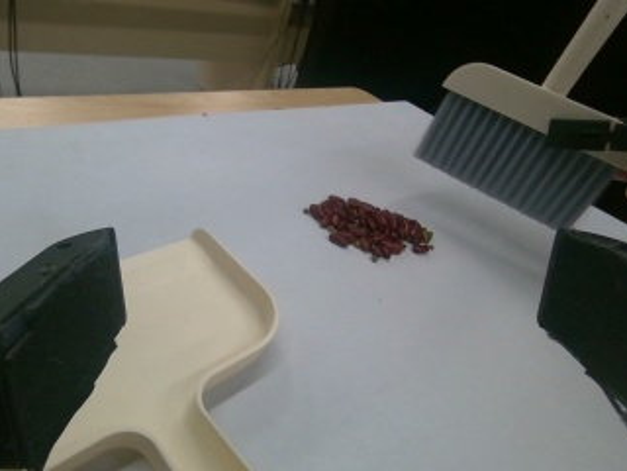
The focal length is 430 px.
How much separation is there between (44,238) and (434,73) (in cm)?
112.4

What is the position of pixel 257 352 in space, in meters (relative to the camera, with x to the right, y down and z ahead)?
(-0.029, 0.059, 0.215)

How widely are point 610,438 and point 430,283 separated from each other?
14.1cm

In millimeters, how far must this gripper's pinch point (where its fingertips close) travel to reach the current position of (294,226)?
231

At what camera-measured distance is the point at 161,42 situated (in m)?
1.53

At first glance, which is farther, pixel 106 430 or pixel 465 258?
pixel 465 258

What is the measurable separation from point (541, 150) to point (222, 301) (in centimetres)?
29.0

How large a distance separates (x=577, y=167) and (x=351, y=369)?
0.26 metres

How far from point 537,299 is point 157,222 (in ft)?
1.02

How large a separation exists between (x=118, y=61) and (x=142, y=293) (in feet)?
5.12

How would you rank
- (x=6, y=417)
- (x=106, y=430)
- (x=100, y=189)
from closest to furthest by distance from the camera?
(x=6, y=417) → (x=106, y=430) → (x=100, y=189)

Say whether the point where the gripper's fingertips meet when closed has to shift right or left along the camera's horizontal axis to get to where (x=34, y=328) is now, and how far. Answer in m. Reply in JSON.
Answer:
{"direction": "left", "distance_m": 0.044}

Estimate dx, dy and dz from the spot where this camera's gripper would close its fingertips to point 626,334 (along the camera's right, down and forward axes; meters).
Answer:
(0.052, 0.015, -0.034)

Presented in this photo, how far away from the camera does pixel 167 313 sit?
234 mm

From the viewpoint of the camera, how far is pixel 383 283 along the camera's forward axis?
12.56 inches

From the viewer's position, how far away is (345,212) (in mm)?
371

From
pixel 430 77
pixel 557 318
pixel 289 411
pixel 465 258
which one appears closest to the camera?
pixel 557 318

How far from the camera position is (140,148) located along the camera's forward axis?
36.5 cm

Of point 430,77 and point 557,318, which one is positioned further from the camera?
point 430,77

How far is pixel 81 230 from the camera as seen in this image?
10.47 inches

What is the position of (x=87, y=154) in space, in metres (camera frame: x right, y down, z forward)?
(-0.184, -0.066, 0.333)

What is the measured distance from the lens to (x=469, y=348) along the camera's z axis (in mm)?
292

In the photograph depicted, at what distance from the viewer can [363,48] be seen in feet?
4.47

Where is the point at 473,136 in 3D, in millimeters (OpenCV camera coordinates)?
(140, -88, 385)

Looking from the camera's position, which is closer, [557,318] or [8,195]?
[557,318]

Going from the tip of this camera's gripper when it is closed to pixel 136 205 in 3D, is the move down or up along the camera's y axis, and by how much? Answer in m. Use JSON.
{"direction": "up", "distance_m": 0.024}

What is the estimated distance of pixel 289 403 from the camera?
8.53 inches
